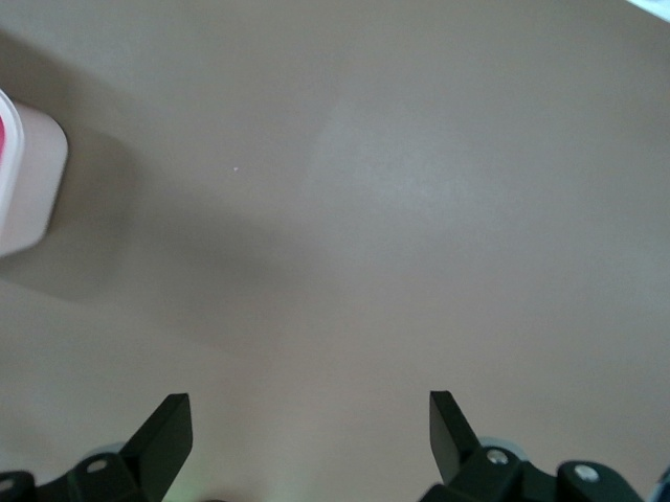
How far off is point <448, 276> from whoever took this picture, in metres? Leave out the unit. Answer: 0.617
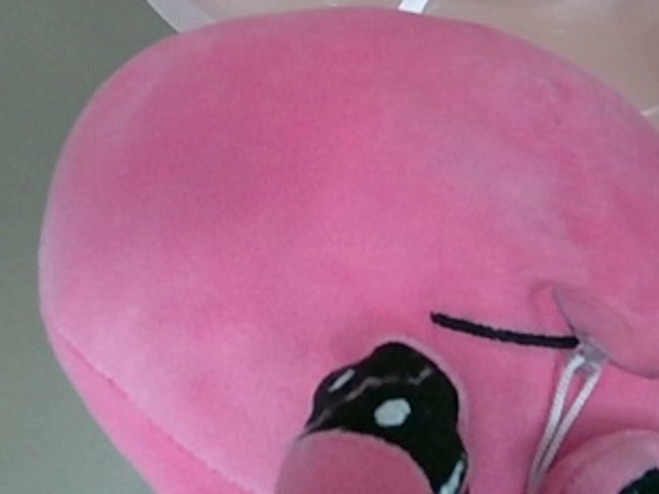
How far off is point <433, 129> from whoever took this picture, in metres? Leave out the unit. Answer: 0.195
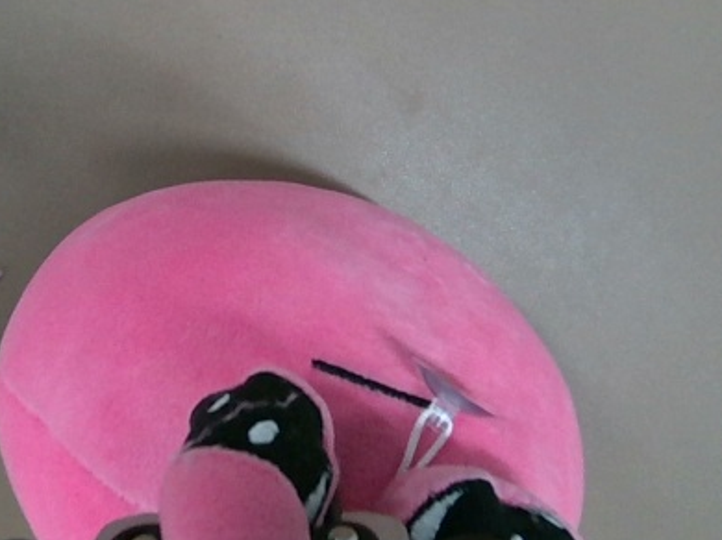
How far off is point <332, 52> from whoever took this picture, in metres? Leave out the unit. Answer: 0.263
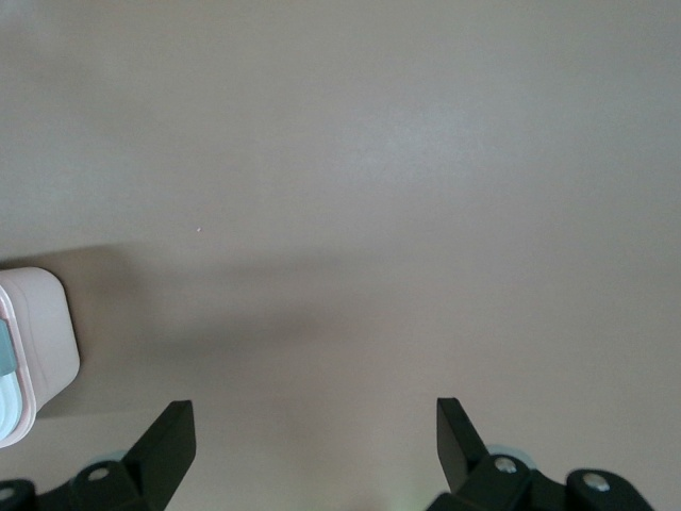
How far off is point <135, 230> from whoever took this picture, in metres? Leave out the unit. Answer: 0.616
